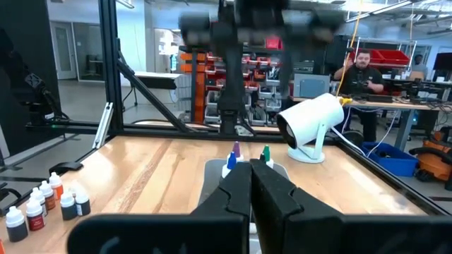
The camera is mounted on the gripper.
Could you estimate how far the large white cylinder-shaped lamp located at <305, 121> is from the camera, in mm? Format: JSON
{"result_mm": 583}

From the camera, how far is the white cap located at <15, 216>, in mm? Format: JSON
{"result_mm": 305}

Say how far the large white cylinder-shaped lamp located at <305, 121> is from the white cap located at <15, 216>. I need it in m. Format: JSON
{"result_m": 0.575}

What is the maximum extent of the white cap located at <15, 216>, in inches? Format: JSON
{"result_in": 1.0}

